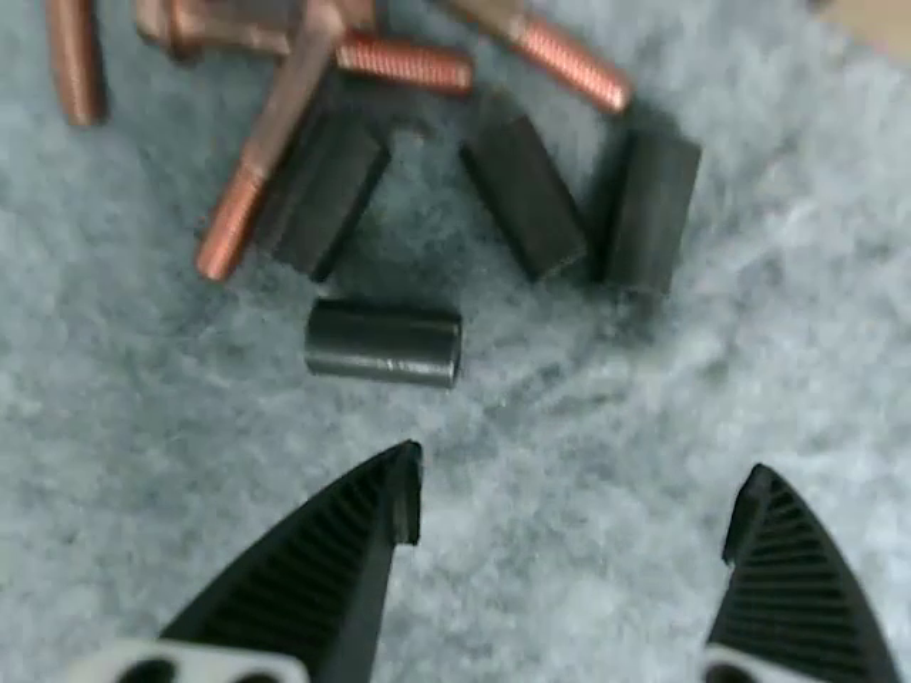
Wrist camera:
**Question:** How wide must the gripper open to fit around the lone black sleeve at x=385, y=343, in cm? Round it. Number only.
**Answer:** 2

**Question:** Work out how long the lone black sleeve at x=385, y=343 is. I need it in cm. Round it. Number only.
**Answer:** 3

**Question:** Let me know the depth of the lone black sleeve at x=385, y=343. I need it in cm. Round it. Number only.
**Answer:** 14

